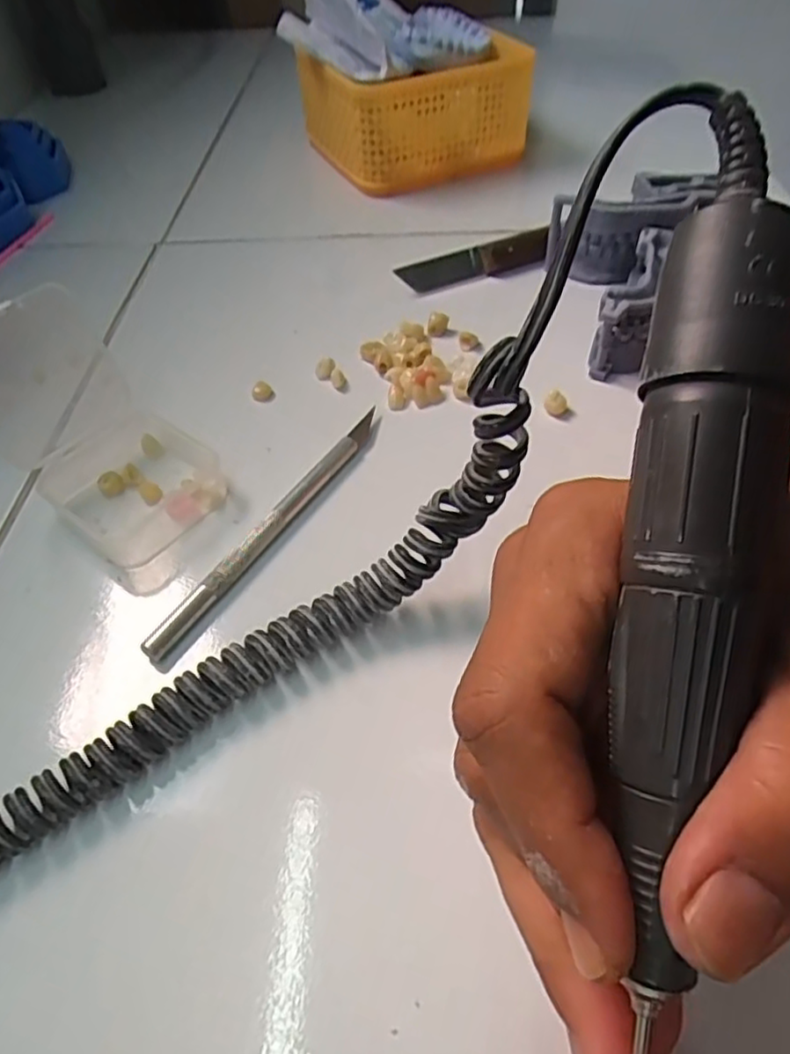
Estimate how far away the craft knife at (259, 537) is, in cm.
25.2
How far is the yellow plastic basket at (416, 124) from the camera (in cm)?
45.7
